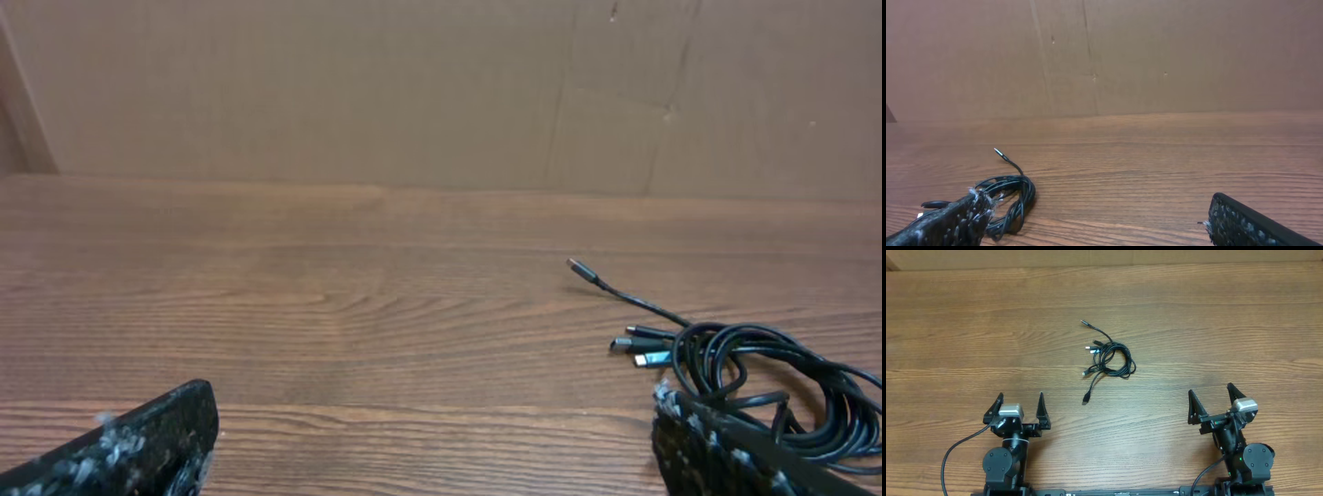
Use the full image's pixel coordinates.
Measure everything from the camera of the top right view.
What's the distance from my viewpoint to the point at [928, 165]? Don't use digits. Five hundred twenty-two millimetres
What's the distance to the point at [1215, 105] from the camera position? Don't use digits. Five hundred eighty-nine millimetres
Roughly how much farther back than the point at [966, 218] is the point at [1222, 190]? Don't use digits. Two hundred sixty millimetres
Let me know how far beyond the point at [1309, 154] the point at [1061, 79] sits along the viewing direction. Don't use digits. Two hundred fifty-four millimetres
